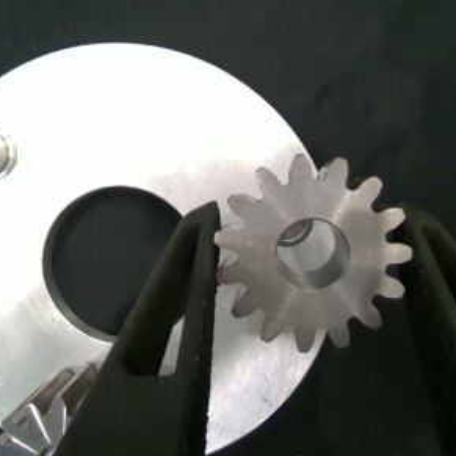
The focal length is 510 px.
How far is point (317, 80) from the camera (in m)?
0.161
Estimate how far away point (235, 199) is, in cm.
10.4
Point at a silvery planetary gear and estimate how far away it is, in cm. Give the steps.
Pixel: (309, 296)
Opposite edges: (301, 155), (323, 329)
Span in the image = √((323 − 301)² + (329 − 155)²) = 175 px
Actual span ≈ 3.6 cm
Distance = focal length × actual span / span in the image = 510 × 3.6 / 175 = 10.5 cm
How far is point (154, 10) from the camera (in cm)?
16.0
